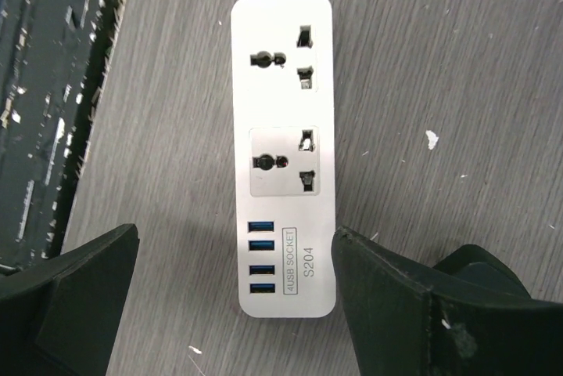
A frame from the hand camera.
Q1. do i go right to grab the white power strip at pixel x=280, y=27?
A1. Yes.

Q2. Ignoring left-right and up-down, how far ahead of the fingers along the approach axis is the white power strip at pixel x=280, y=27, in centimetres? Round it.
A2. 8 cm.

